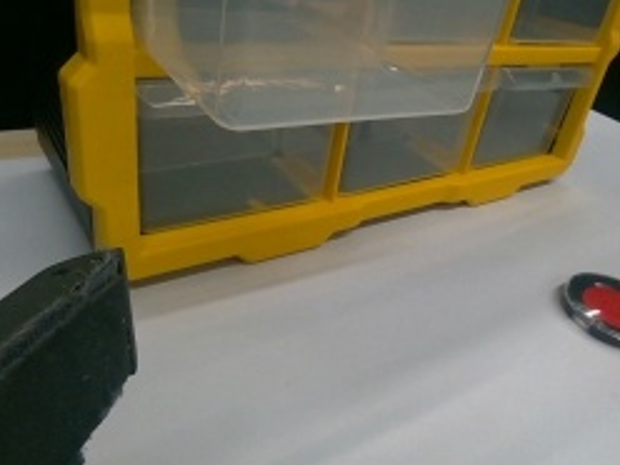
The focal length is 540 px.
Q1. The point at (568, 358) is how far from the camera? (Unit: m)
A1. 0.284 m.

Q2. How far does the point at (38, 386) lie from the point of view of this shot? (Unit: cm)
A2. 6.5 cm.

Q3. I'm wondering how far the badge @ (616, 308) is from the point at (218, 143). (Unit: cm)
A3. 24.9 cm.

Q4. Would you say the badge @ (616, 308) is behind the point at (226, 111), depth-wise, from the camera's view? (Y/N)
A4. Y.

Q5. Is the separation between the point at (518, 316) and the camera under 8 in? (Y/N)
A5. N.

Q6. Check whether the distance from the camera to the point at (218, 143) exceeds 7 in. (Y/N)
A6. Y.

